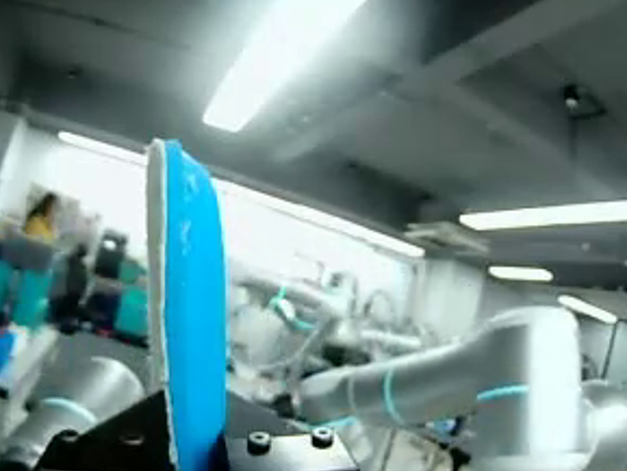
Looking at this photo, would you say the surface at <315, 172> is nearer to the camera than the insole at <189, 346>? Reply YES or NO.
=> NO.
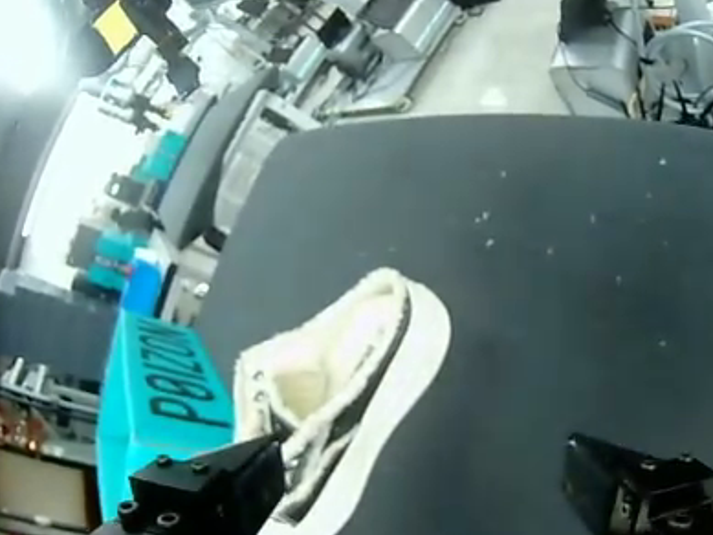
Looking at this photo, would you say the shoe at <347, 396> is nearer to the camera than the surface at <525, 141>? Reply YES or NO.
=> YES.
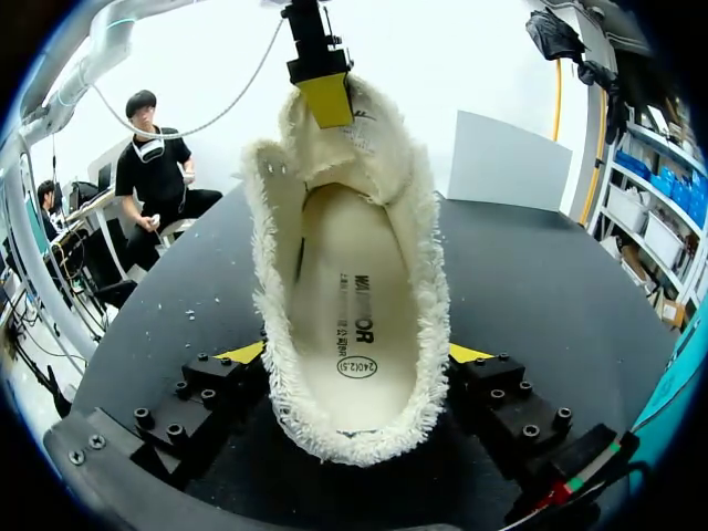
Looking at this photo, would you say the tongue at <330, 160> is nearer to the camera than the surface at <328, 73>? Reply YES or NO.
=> NO.
